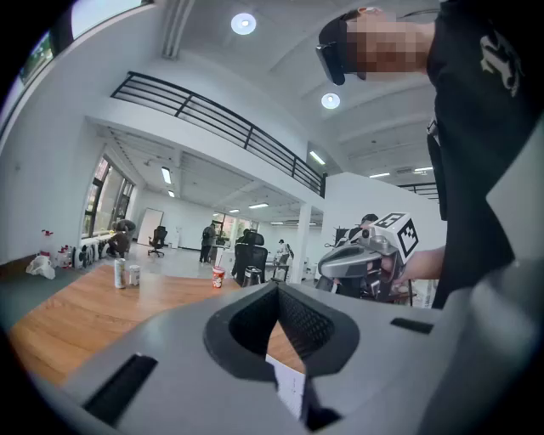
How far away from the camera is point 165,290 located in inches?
20.87

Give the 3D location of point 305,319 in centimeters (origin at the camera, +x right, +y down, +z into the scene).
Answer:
(2.0, 6.5, 6.8)

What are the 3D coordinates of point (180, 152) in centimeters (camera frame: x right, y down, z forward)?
(-197.0, -138.4, 215.9)

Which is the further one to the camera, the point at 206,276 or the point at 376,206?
the point at 206,276

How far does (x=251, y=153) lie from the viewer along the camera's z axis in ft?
8.364

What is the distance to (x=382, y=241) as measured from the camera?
18.7 centimetres

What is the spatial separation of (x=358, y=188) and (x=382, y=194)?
0.764 meters

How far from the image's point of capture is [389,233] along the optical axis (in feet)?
0.589

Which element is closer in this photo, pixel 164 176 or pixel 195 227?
pixel 164 176

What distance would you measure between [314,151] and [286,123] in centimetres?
168.6

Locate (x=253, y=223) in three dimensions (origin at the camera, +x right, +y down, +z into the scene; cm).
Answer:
(-92.2, 24.5, 558.7)

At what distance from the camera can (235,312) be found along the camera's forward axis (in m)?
0.061

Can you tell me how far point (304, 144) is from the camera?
4.055 m

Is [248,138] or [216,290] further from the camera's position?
[248,138]

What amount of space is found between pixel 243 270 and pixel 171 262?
376.6 cm

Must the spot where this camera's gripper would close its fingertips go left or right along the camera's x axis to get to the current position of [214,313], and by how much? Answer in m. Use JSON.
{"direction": "left", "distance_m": 0.041}

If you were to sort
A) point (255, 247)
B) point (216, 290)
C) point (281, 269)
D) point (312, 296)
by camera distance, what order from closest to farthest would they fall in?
1. point (312, 296)
2. point (216, 290)
3. point (255, 247)
4. point (281, 269)

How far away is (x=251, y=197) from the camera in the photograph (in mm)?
4541

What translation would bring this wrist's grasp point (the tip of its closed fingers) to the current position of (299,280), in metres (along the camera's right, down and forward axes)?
(0.709, 1.749, 3.330)

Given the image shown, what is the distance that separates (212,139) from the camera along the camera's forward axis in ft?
6.648

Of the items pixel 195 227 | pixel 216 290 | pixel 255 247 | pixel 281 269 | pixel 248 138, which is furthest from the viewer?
pixel 195 227

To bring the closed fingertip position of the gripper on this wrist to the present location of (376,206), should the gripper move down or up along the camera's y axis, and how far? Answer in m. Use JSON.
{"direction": "up", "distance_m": 0.376}

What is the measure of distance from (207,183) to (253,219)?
2.486 meters

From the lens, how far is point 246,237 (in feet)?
5.772

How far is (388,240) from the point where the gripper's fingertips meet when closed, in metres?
0.207

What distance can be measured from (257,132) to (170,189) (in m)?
4.603

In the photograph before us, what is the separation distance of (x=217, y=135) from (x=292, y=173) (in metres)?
2.234
